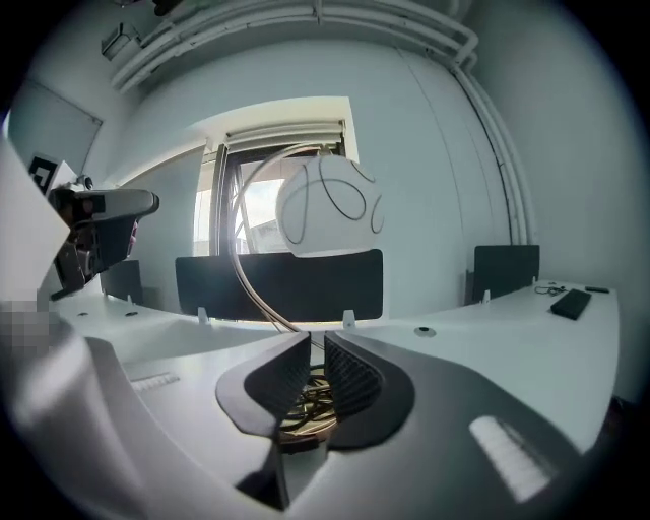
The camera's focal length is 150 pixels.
[request] depth from camera for the point at (430,152)
Report lengths in centimeters. Return JSON.
[reply] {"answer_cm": 57.0}
[request] depth from camera for the point at (203,344)
Report lengths in centimeters. Return JSON.
[reply] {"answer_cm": 34.3}
[request] depth from camera for the point at (203,150)
Report lengths in centimeters. Return JSON.
[reply] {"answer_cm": 67.3}
[request] depth from camera for the point at (428,279)
Report lengths in centimeters. Return JSON.
[reply] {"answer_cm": 57.4}
[request] depth from camera for the point at (460,247)
Report lengths in centimeters. Return JSON.
[reply] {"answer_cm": 58.5}
[request] depth from camera for the point at (258,281)
Report lengths in centimeters. Return JSON.
[reply] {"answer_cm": 47.7}
[request] I want to know how far the point at (427,290) is from the camera. Report lengths in centimeters. Return JSON.
[reply] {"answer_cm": 57.3}
[request] distance the point at (430,152) and the point at (428,279)
Report lengths in centimeters. Return JSON.
[reply] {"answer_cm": 60.7}
